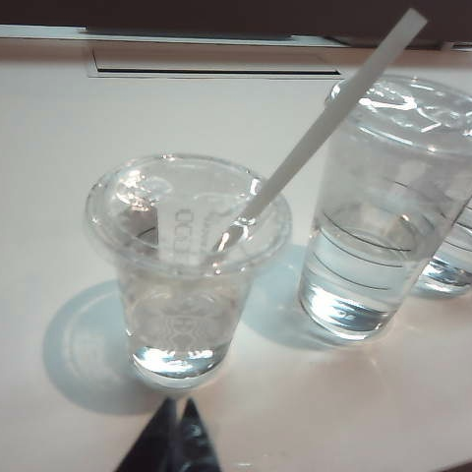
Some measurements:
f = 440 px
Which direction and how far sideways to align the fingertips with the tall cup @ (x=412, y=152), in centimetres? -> Right: 9.2 centimetres.
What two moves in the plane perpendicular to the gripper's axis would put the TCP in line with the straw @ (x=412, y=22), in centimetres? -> Right: 7.3 centimetres, then up: 6.9 centimetres.
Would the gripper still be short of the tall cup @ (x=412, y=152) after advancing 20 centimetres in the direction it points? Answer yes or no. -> No.
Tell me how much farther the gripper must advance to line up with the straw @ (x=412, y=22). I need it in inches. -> 4.1 inches.
